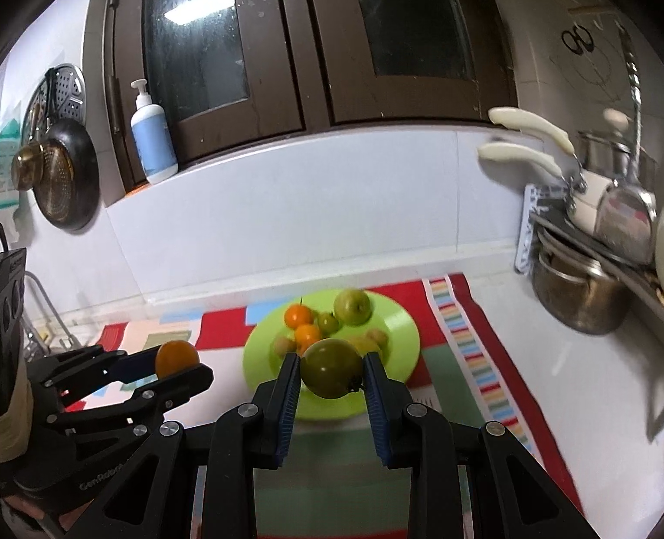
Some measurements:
Next, the distance between the dark green round fruit located at (331, 367) and the soap bottle located at (153, 134). Looks like 0.424 meters.
Estimate how far from the lens the plate located at (403, 331) is. Around 0.314 meters.
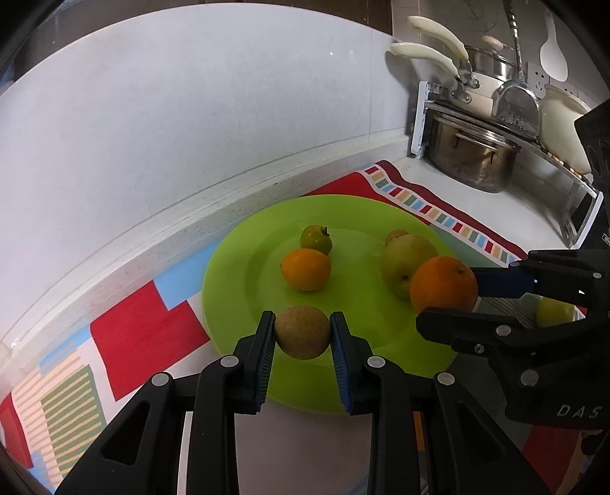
Next, the distance between the steel pot located at (469, 156) and the brown kiwi located at (302, 331). Looks like 0.406 meters.
Estimate how far from the lens the green plate located at (229, 274) is. Around 0.185 meters.
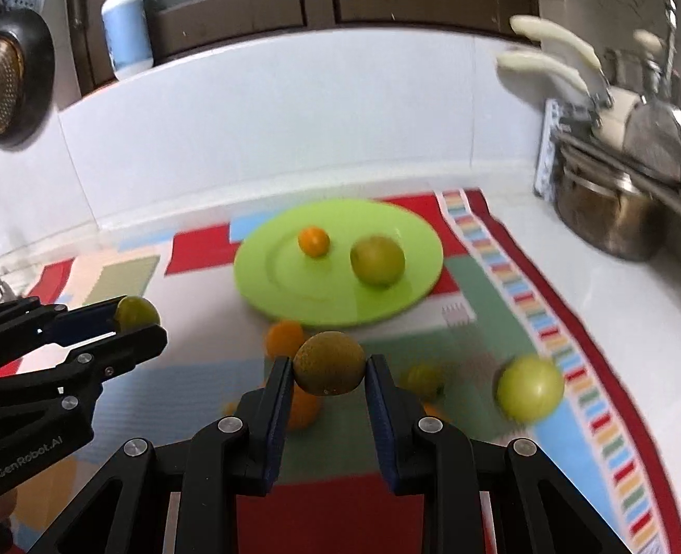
Next, the distance between the green plate located at (283, 284) and the brownish fruit located at (328, 363). Looks like 0.220 meters.
Estimate how far from the lens the green plate located at (283, 284) is. Around 0.318 meters.
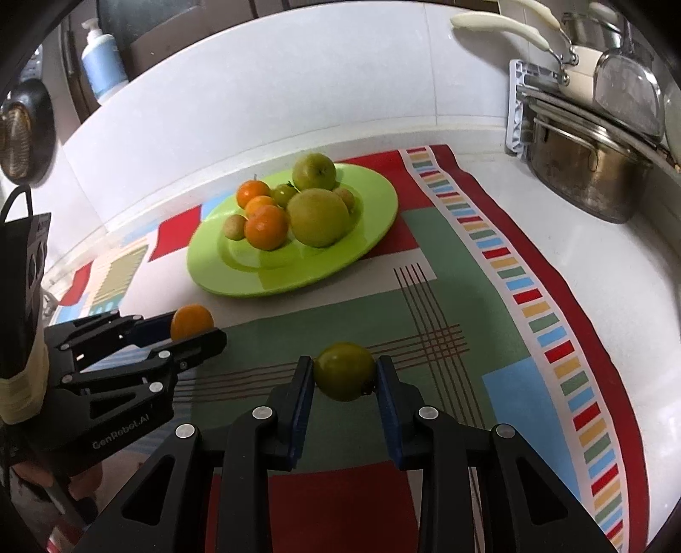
Next, the distance between the spot at pixel (265, 210) and the spot at pixel (280, 152). Looks like 0.154 meters.
Estimate how far from the lens the patterned cloth located at (468, 298) is. Around 0.168 meters.
